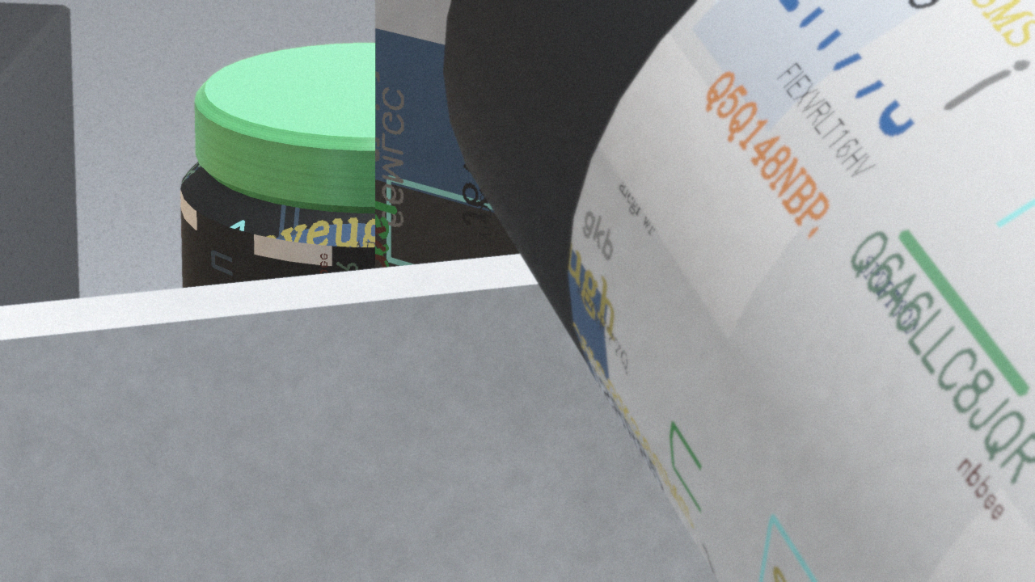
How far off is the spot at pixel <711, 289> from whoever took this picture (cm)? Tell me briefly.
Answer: The distance from the camera to the spot at pixel <711, 289> is 30.8 cm.
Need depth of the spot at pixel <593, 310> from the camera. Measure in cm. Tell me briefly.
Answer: From the lens, the spot at pixel <593, 310> is about 33.3 cm away.
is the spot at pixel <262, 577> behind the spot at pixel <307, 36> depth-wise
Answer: no
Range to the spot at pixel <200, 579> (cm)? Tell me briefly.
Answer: The range from the camera to the spot at pixel <200, 579> is 44.8 cm.
